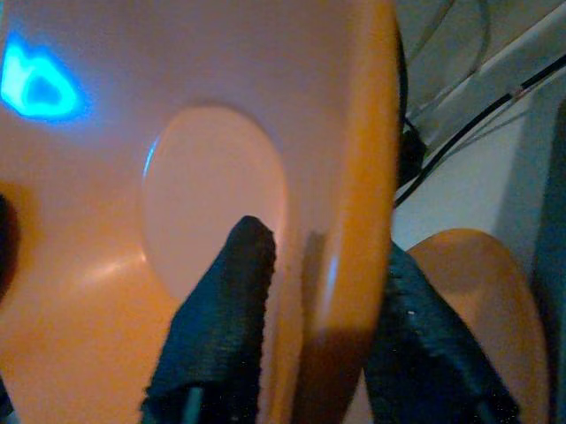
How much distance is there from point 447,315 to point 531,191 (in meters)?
0.211

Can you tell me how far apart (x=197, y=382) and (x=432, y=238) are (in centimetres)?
22.8

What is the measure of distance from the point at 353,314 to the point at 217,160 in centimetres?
11.0

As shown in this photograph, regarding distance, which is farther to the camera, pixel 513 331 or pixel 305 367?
pixel 513 331

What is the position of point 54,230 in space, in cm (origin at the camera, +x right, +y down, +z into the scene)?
(-12.0, 1.3, 18.3)

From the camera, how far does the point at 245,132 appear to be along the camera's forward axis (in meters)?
0.140

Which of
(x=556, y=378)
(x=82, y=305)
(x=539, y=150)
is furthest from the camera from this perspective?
(x=539, y=150)

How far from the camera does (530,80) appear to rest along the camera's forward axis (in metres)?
0.300

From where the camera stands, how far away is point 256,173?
0.138 meters

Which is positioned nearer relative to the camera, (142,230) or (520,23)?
(142,230)

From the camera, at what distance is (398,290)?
0.067 metres

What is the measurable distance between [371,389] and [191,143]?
0.412 ft

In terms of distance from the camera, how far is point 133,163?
0.588 ft

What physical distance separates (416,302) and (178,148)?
5.28 inches

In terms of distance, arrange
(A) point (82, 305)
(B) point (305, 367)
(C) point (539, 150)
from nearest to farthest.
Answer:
(B) point (305, 367) < (A) point (82, 305) < (C) point (539, 150)

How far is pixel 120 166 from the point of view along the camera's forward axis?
0.587ft

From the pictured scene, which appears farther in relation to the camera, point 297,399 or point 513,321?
point 513,321

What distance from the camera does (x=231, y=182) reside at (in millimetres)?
147

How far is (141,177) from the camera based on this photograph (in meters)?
0.181

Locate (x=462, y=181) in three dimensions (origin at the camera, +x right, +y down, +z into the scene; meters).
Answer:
(0.156, -0.022, 0.305)

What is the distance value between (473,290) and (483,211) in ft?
0.266

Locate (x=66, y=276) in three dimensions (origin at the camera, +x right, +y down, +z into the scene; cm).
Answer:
(-11.4, 3.7, 18.3)

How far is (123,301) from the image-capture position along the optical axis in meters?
0.178
